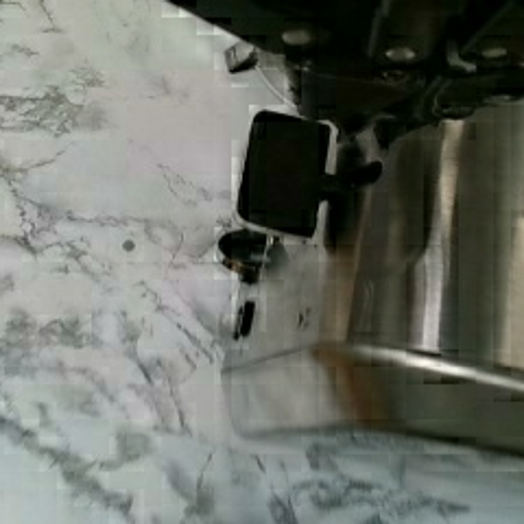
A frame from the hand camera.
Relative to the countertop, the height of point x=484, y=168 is 0.186 metres.
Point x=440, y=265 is 0.180 metres above the countertop.
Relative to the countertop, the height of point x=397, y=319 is 0.173 metres.
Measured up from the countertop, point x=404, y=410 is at 0.171 metres.
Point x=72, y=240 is 0.000 metres above the countertop.
